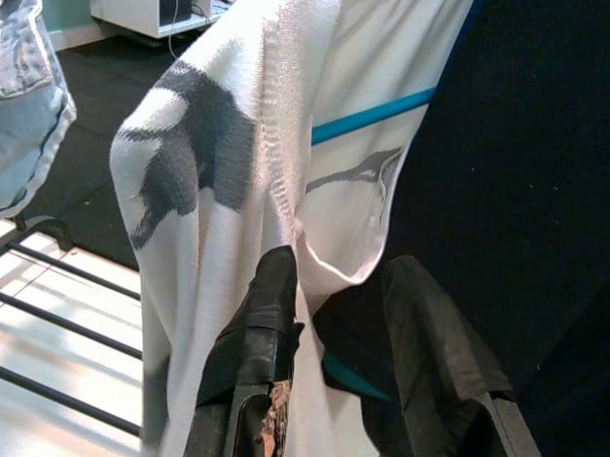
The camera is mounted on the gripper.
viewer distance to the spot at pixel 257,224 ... 142 millimetres.
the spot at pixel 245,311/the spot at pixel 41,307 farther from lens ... The spot at pixel 41,307.
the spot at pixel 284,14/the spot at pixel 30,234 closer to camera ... The spot at pixel 284,14.
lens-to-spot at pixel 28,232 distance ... 804 millimetres.
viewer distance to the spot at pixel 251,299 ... 79 millimetres.
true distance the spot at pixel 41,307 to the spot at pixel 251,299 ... 851 millimetres.
